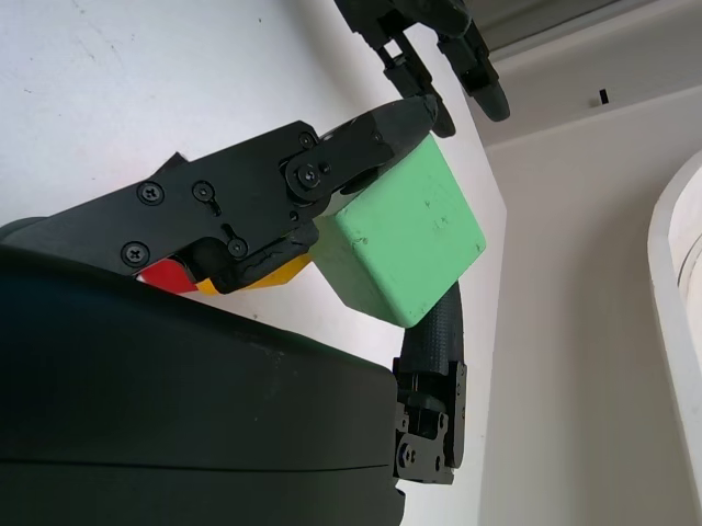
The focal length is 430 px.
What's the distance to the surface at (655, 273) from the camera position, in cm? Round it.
I'd estimate 83 cm.
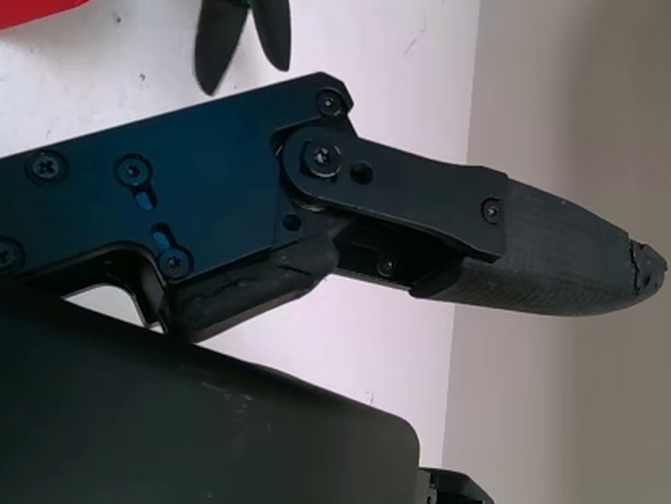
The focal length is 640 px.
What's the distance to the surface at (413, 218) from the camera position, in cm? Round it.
I'd estimate 9 cm.
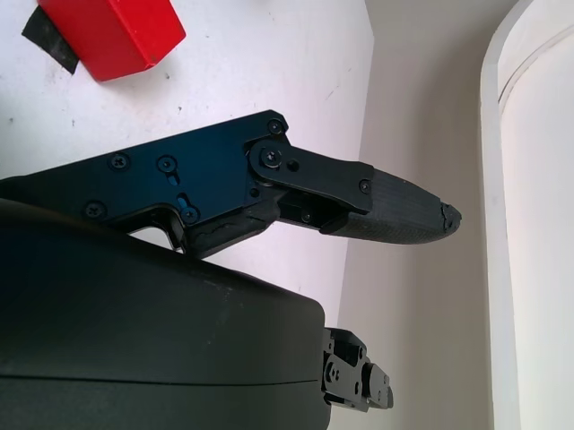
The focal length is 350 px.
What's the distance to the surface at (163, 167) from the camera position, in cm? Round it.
I'd estimate 8 cm.
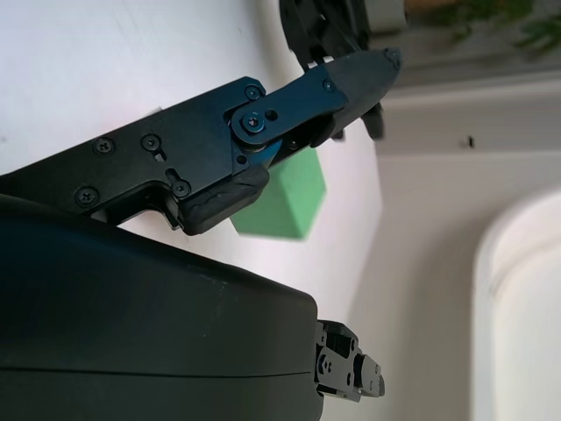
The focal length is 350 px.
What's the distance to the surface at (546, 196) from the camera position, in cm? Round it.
I'd estimate 105 cm.
